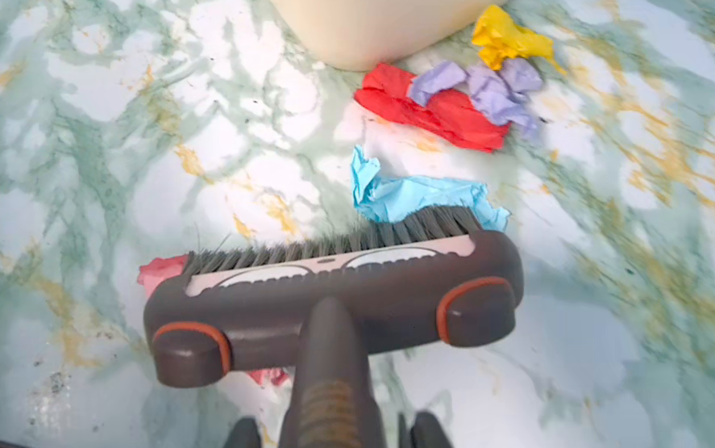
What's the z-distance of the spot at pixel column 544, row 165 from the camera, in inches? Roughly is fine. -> 12
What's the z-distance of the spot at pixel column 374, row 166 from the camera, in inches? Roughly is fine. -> 12
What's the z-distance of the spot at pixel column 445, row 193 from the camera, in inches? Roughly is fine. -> 12
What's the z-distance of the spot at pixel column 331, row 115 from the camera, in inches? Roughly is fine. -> 13
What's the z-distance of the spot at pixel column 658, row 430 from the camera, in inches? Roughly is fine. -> 10
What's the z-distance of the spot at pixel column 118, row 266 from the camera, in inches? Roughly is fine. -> 12
